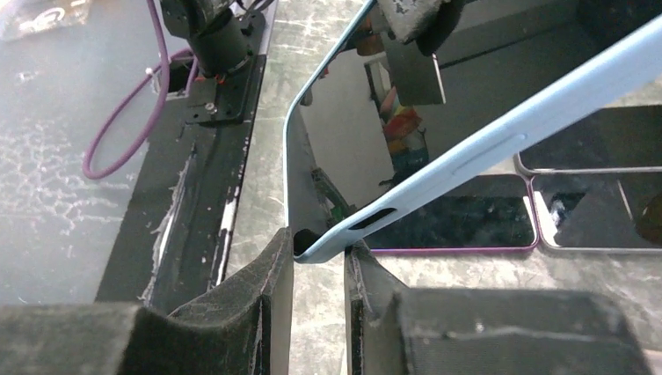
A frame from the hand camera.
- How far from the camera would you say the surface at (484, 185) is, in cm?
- 32.5 centimetres
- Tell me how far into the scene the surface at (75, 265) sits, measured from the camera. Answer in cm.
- 36.7 centimetres
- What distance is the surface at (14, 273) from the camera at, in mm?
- 376 millimetres
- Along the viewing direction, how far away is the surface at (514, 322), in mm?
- 32 millimetres
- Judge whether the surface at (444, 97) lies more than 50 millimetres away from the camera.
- Yes
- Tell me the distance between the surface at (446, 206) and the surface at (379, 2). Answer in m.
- 0.241 metres
